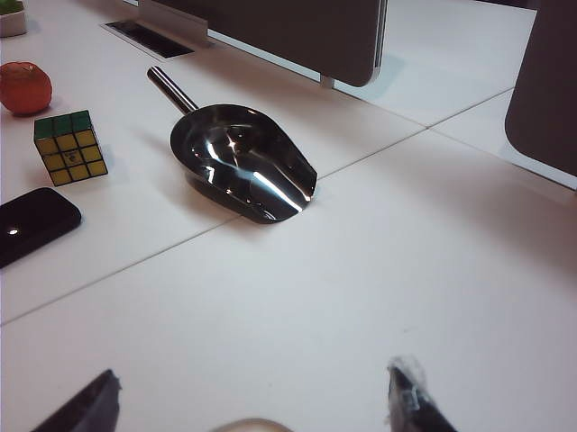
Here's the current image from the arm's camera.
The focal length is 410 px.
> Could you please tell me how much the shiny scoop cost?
Sorry, the photo can't show that.
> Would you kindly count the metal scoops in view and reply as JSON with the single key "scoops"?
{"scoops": 1}
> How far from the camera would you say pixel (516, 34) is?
85.8 cm
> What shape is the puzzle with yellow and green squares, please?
A cube.
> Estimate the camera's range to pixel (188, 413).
25.6 cm
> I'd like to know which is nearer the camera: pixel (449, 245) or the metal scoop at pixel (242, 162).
Pixel (449, 245)
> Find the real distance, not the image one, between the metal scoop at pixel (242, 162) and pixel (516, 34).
73.7 cm
